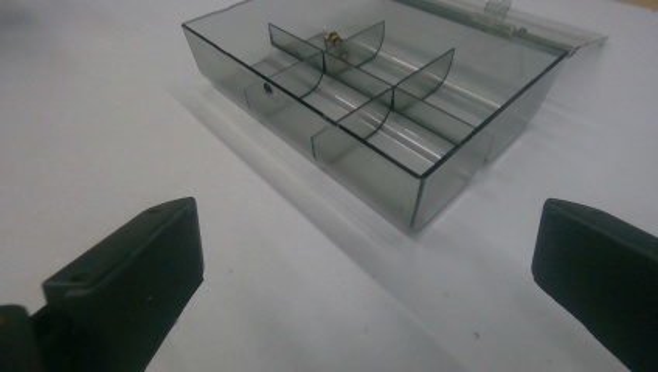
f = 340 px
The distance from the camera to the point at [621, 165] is 180 mm.
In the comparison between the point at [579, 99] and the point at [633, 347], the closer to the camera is the point at [633, 347].
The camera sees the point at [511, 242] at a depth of 152 mm.
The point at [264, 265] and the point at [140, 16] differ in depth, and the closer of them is the point at [264, 265].
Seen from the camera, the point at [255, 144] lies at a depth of 200 mm.
